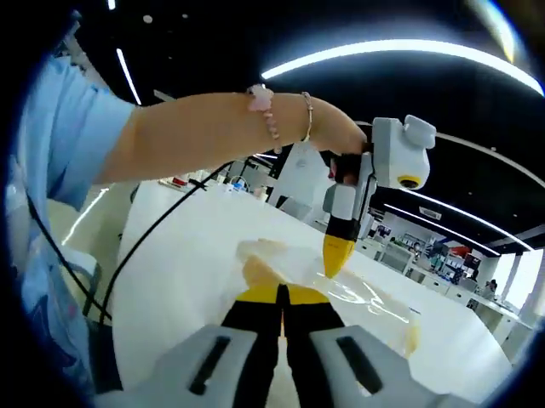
> Is the camera more than 0.7 feet away from the surface at <208, 218>? Write 1 for yes and 0 for no.
1
> What's the camera's distance to the surface at <318, 82> (feet)?
7.8
> For the surface at <296, 181> and the surface at <175, 314>, how much farther from the camera is the first (feet)?
11.3
> Measure how far the surface at <387, 245> and the surface at <208, 218> are from each other. Give it in feet.
7.6
> Is the surface at <387, 245> at less than 3 feet from the camera? Write 1 for yes and 0 for no.
0
> Tell me how far into the scene the surface at <403, 167> sits, measured from the camera. Give it in feet.
0.4
> Depth to the surface at <420, 266>, please. Give it in feet.
6.9
